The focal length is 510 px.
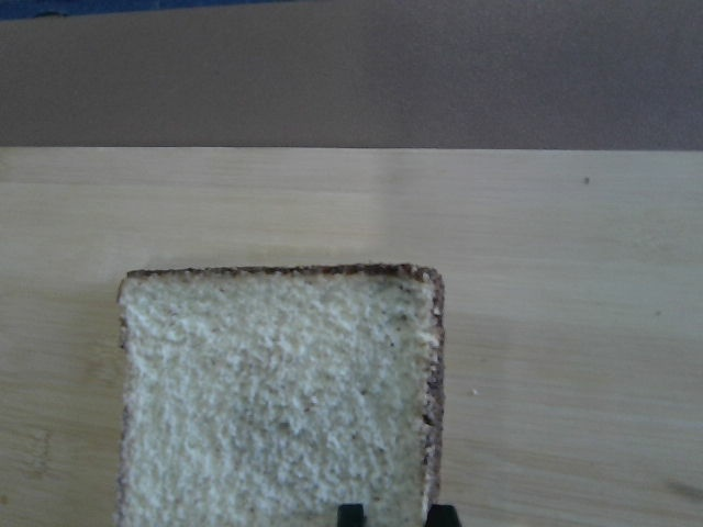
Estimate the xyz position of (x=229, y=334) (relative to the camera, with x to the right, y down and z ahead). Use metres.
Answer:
(-0.040, 0.023, 0.163)

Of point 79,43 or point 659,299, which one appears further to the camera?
point 79,43

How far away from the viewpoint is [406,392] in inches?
5.89

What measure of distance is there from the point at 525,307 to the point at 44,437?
0.601 feet

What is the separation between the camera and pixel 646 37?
0.17 m

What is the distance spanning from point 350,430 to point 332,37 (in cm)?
14.5

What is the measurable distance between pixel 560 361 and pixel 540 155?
67 mm

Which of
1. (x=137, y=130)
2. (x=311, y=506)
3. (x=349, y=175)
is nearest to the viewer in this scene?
(x=311, y=506)

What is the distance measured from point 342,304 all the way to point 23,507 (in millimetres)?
150

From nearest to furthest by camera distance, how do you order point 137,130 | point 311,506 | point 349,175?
point 311,506 → point 349,175 → point 137,130

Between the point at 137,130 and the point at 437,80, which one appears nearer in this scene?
the point at 437,80

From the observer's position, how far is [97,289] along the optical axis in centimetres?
19.7

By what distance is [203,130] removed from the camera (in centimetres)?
20.5

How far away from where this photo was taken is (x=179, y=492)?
0.516 ft

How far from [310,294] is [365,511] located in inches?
2.57

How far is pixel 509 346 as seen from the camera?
159 mm

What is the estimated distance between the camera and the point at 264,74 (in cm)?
20.2

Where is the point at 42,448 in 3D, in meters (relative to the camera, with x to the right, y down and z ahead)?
(-0.119, 0.071, 0.193)

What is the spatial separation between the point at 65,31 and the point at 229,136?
102 mm

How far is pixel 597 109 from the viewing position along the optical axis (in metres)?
0.17

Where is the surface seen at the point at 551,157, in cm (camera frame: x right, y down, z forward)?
(6.5, -3.4, 16.6)

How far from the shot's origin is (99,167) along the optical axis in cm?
20.5
